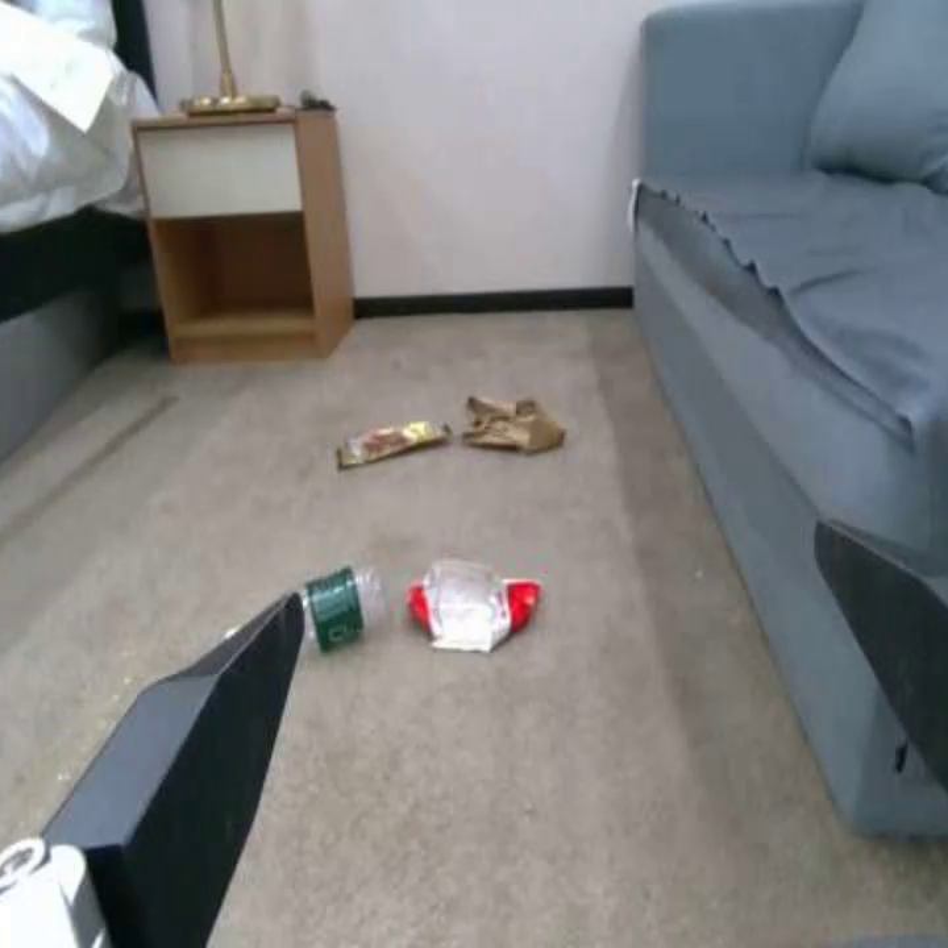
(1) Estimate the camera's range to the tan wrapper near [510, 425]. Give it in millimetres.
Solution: 1132 millimetres
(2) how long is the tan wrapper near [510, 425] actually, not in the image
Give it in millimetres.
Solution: 173 millimetres
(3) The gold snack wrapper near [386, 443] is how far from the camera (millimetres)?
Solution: 1142 millimetres
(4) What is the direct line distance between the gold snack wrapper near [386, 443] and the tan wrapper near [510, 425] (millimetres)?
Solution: 220 millimetres
